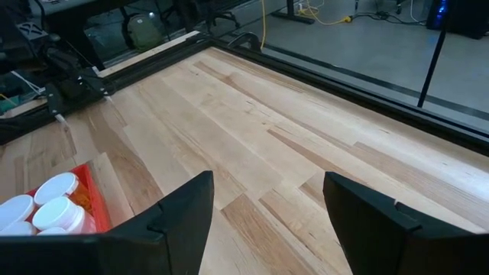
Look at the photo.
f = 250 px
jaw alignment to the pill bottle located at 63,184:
Left: 0.229 metres; down: 0.097 metres
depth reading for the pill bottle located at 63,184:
0.287 metres
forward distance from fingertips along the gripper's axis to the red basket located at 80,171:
0.189 metres
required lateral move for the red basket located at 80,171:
Left
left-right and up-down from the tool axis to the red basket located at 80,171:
Left: 0.233 metres; down: 0.099 metres
